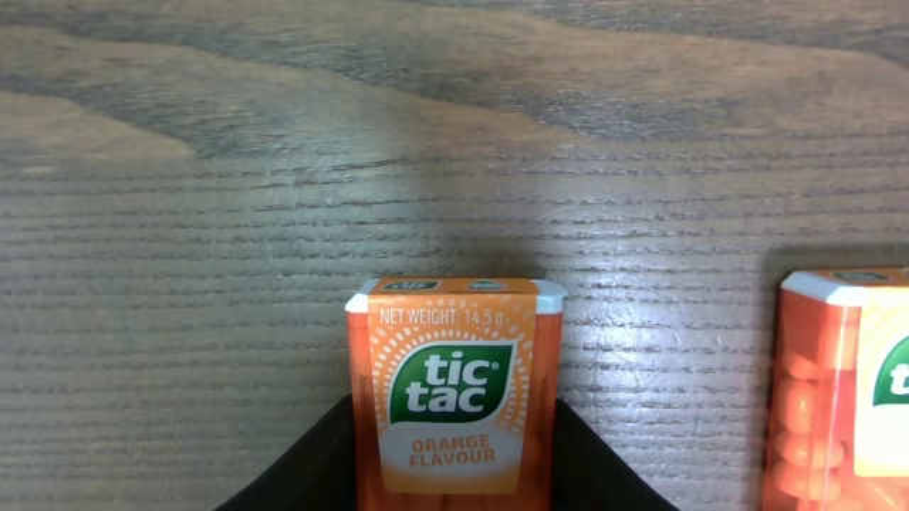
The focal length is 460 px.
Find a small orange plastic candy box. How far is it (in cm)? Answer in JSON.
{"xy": [456, 338], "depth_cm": 8.0}
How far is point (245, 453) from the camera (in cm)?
10.1
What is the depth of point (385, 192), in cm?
9.2
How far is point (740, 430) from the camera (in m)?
0.096
